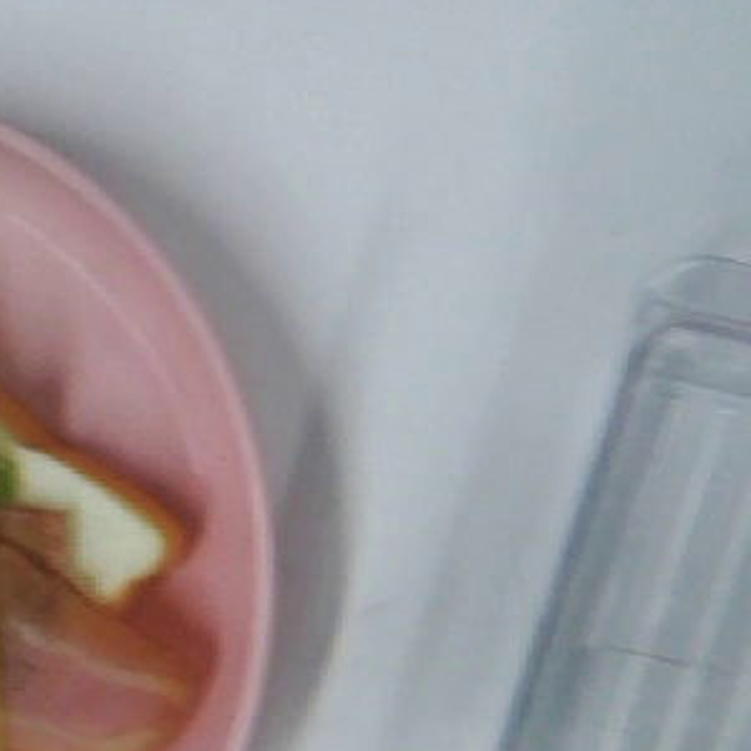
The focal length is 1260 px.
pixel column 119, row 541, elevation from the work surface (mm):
27
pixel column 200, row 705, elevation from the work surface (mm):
16
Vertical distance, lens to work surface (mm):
279
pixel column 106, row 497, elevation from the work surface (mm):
27
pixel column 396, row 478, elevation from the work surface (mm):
0
